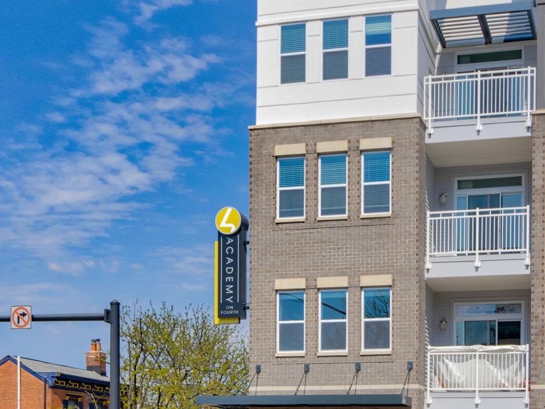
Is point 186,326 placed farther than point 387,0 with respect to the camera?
Yes

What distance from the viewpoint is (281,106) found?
31.6m

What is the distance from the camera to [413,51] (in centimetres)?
3078

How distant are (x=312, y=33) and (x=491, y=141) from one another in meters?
5.29

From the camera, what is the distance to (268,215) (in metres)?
31.2

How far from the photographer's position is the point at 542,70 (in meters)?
30.3

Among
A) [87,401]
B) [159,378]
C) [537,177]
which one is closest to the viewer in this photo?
[537,177]

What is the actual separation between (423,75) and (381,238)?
440 centimetres

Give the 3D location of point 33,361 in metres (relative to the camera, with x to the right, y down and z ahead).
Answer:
(-13.89, 9.14, 70.99)

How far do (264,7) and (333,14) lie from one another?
6.24 feet

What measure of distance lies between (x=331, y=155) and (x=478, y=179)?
4.32 m

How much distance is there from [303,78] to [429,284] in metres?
6.13

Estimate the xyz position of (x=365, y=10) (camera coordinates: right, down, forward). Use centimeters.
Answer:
(234, -489, 3134)

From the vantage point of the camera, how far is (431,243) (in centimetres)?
3113

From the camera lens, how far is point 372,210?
3060 centimetres

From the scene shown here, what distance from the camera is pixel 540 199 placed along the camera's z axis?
1174 inches

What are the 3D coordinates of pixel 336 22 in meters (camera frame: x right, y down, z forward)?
(1.63, -4.64, 31.57)

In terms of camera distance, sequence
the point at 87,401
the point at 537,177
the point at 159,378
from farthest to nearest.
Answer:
1. the point at 87,401
2. the point at 159,378
3. the point at 537,177

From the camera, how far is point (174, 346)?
173ft

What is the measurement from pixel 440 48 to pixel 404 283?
23.6 ft

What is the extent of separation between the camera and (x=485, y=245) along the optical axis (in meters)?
30.9

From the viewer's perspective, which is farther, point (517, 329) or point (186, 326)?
point (186, 326)

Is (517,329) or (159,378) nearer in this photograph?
(517,329)
